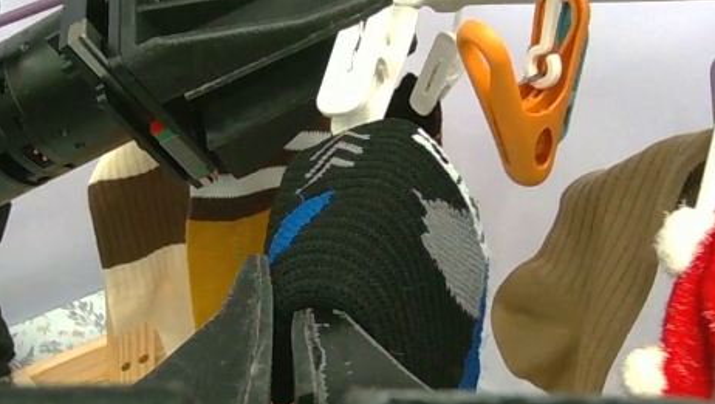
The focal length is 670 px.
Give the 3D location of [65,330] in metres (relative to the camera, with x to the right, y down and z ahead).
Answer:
(-0.334, 0.147, 0.736)

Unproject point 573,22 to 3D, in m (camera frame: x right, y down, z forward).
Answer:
(0.062, -0.052, 0.201)

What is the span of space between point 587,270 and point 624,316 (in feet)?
0.08

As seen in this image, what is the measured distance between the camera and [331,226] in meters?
0.14

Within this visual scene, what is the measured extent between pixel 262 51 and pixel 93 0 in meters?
0.06

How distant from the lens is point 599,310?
28.2 cm

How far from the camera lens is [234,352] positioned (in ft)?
0.30

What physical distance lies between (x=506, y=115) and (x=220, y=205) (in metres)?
0.15

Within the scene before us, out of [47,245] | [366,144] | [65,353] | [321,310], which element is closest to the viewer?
[321,310]

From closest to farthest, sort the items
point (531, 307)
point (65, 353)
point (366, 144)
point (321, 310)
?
point (321, 310), point (366, 144), point (531, 307), point (65, 353)

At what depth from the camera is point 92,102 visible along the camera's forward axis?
0.24m

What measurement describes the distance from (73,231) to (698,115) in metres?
0.66

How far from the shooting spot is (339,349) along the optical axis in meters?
0.09

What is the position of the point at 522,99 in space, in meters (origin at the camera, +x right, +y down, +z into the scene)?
(0.046, -0.029, 0.196)

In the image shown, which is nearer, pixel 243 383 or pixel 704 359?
pixel 243 383

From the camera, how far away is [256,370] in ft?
0.28

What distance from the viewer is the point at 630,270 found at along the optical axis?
27.0 centimetres

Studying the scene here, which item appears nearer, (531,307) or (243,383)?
(243,383)

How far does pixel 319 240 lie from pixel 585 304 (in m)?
0.19

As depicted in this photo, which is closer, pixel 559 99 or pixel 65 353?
pixel 559 99

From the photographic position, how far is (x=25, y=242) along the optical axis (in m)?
0.73

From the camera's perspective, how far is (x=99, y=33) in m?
0.21

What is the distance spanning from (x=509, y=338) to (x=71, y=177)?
59.4 centimetres
